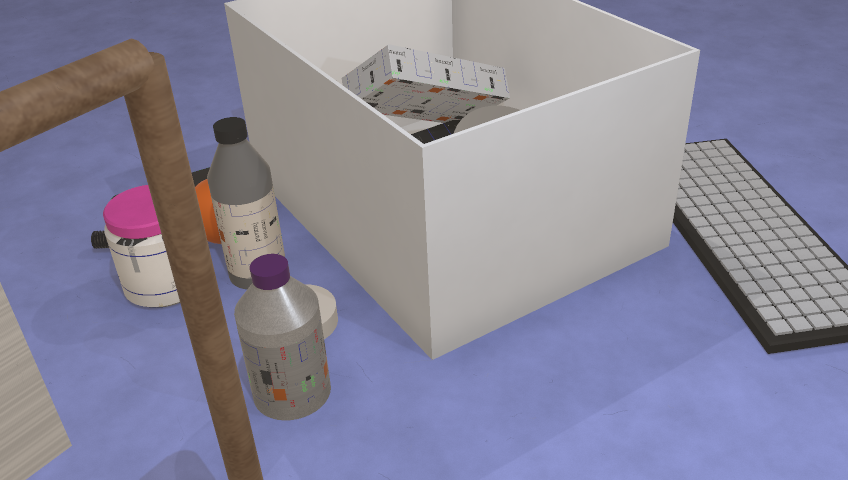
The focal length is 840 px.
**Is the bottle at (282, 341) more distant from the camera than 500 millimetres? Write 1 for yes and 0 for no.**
1

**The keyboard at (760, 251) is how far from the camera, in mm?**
844

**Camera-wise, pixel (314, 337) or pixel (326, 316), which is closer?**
pixel (314, 337)

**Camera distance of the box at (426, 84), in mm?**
893

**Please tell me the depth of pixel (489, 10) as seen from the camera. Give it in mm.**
1007

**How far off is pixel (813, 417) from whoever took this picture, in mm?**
687

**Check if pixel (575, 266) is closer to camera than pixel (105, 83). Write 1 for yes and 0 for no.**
0

